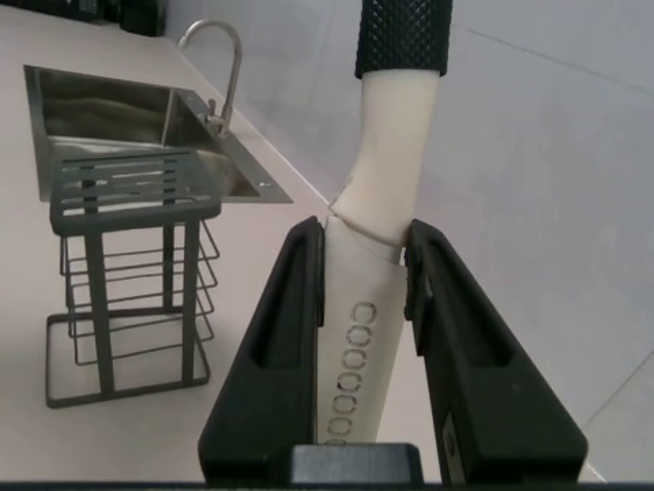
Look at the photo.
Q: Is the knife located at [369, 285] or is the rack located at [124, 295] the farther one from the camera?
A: rack
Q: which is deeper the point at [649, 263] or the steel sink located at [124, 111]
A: steel sink located at [124, 111]
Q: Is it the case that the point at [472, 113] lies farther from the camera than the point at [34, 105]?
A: No.
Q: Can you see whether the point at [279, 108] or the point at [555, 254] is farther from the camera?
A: point at [279, 108]
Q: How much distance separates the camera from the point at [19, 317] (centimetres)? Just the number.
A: 46.5
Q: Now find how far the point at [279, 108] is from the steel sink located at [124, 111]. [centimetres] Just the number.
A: 39.0
